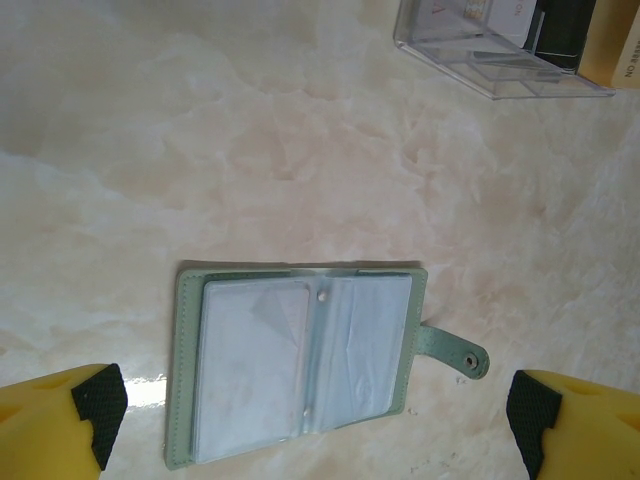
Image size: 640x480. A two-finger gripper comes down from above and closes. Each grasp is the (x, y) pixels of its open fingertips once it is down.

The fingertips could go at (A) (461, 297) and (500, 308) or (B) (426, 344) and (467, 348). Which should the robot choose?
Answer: B

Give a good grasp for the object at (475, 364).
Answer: [[439, 371], [453, 324]]

